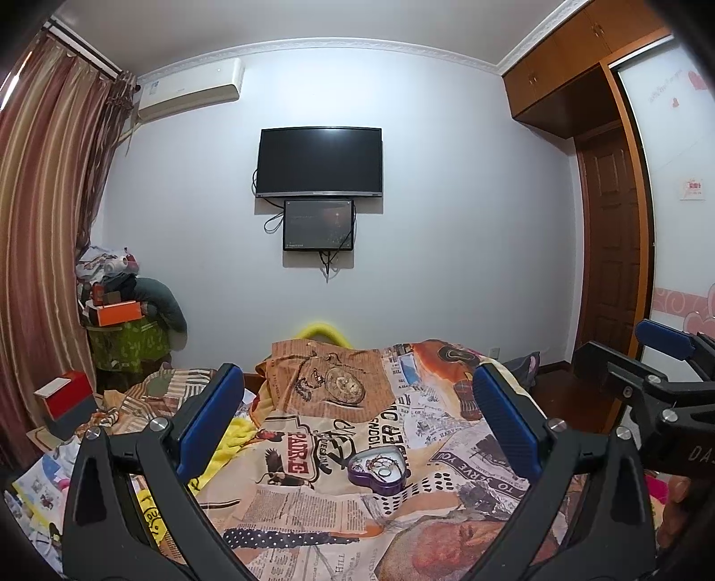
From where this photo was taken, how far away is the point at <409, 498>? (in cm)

30.3

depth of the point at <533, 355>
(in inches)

60.8

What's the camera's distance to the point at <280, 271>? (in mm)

1555

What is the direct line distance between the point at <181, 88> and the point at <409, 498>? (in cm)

226.2

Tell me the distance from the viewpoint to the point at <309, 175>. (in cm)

143.4

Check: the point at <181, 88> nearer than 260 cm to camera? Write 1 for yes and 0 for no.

1

